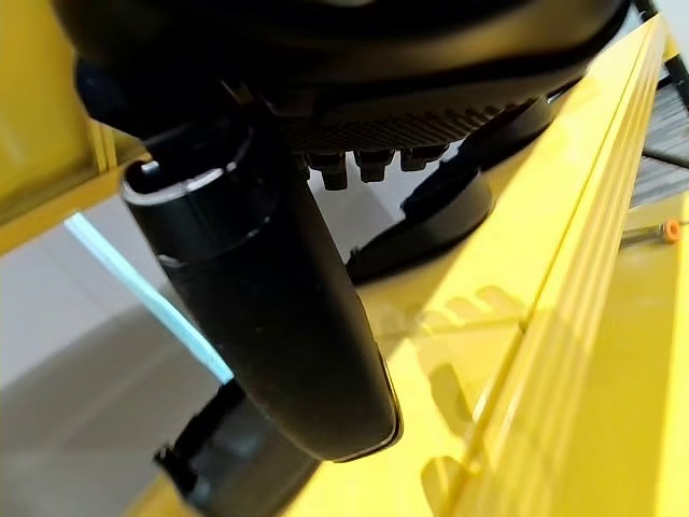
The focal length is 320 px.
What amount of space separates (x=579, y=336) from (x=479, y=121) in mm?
189

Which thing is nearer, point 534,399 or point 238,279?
point 238,279

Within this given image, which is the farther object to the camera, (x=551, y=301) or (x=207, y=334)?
(x=551, y=301)

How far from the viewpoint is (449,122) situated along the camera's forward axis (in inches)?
2.68

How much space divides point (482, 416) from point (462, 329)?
7.1cm

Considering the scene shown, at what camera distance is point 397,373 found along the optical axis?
22.3 centimetres

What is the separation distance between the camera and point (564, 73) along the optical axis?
2.25 inches

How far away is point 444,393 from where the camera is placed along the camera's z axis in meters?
0.184

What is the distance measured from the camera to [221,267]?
0.199 ft

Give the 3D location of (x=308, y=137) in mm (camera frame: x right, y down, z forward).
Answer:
(-8, -29, 72)

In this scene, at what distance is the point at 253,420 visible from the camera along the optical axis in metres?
0.201

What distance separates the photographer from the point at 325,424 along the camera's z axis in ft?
0.276

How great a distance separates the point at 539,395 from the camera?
0.165 metres

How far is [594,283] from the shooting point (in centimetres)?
22.8

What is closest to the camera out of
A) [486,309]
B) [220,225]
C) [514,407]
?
[220,225]

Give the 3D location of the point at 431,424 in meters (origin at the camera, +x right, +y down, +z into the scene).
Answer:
(0.046, 0.082, 0.171)

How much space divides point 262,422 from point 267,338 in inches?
5.87

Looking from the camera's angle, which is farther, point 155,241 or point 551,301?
point 551,301

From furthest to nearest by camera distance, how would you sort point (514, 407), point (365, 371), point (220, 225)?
point (514, 407)
point (365, 371)
point (220, 225)

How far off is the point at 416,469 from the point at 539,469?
0.184ft

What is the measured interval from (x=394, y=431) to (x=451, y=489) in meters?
0.067

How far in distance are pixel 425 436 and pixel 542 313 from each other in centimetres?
10.0

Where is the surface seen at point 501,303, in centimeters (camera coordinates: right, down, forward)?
(10.7, 2.3, 22.0)
